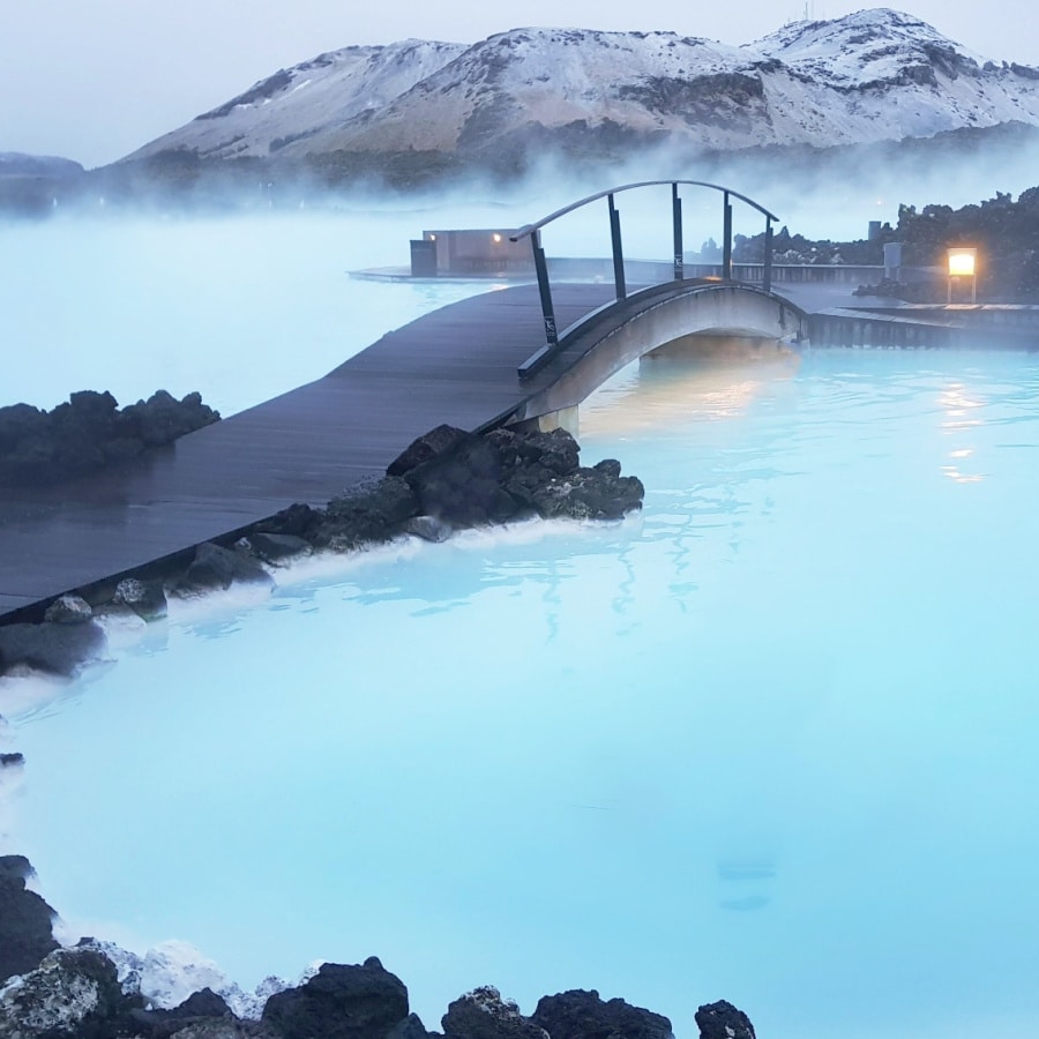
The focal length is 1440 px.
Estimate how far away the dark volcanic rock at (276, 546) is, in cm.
762.1
